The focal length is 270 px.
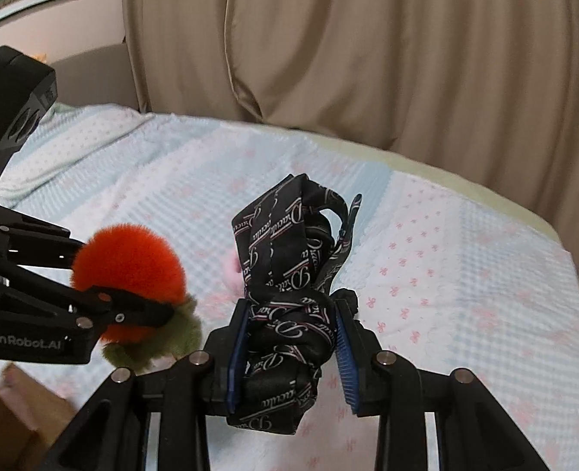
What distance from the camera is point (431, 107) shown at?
1.992 feet

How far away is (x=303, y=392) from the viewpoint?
0.08 metres

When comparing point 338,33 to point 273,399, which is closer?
point 273,399

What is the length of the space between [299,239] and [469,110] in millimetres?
760

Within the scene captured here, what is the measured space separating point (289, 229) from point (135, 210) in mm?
476

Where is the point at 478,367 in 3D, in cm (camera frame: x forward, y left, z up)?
(23.7, -23.5, -16.3)

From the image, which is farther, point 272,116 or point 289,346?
point 272,116

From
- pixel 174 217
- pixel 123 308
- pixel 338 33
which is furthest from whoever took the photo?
pixel 338 33

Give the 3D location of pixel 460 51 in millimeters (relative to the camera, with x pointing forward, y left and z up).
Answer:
(471, -461, 501)

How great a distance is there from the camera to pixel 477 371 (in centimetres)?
23.3

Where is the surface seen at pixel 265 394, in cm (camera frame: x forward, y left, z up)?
(7.8, 0.8, -5.4)

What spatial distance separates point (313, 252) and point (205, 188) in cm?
46.9

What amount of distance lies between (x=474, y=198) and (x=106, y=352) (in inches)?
28.29

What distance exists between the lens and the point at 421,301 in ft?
1.05

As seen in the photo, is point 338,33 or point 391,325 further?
point 338,33

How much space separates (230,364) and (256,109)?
0.90 meters

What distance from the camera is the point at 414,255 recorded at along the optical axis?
1.273 ft

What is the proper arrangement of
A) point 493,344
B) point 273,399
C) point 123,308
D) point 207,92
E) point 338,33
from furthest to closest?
1. point 207,92
2. point 338,33
3. point 493,344
4. point 123,308
5. point 273,399

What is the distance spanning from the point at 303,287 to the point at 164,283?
73 mm

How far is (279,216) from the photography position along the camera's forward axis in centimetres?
11.0

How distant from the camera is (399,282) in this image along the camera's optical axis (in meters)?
0.35

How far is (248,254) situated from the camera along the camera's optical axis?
4.59 inches

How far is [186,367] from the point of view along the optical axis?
0.07 m
